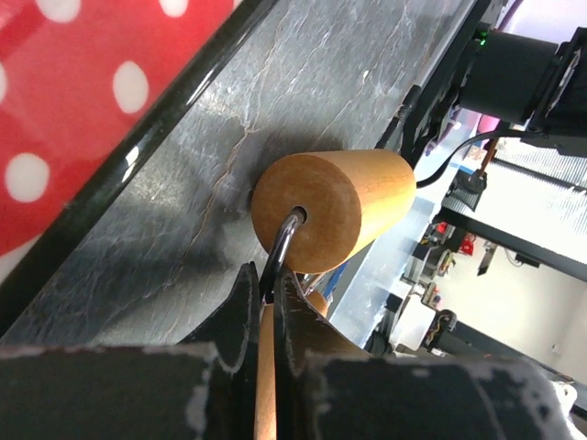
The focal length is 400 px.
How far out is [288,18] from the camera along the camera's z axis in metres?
0.115

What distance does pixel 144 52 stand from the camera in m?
0.063

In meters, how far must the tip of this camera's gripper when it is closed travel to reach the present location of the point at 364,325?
0.475

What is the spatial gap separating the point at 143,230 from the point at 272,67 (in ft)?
0.200

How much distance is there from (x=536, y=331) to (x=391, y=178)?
4087mm

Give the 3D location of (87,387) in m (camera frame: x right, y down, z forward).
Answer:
(-0.016, 0.013, 0.031)

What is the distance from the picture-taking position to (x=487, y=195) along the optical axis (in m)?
3.492

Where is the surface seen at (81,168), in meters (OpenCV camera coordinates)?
(-0.033, -0.008, 0.061)

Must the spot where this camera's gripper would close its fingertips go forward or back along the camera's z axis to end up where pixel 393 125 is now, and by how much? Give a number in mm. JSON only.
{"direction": "forward", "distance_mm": 121}

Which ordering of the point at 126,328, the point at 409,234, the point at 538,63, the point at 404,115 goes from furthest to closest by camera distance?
1. the point at 409,234
2. the point at 538,63
3. the point at 404,115
4. the point at 126,328

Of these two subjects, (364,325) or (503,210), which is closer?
(364,325)

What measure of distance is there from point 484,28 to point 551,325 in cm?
394.8

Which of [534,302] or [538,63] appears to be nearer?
[538,63]

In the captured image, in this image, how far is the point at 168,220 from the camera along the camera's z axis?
106 millimetres

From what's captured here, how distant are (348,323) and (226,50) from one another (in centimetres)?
40.1

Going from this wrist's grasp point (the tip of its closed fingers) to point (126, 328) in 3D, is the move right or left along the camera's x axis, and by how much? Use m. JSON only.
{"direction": "left", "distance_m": 0.038}

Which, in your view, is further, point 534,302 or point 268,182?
point 534,302

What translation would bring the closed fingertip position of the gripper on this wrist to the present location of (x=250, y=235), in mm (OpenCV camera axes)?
(-7, -13, 5)

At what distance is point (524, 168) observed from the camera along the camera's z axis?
339.1 centimetres

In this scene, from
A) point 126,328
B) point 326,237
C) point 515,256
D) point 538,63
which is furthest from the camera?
point 515,256

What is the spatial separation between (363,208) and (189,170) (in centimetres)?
5.8

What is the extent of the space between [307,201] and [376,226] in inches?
1.21

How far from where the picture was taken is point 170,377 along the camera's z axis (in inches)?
1.24

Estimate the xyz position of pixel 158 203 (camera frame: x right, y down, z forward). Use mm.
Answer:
(-35, -4, 100)

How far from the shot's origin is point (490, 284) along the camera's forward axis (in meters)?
3.755

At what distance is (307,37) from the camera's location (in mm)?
128

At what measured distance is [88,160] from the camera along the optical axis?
0.061 m
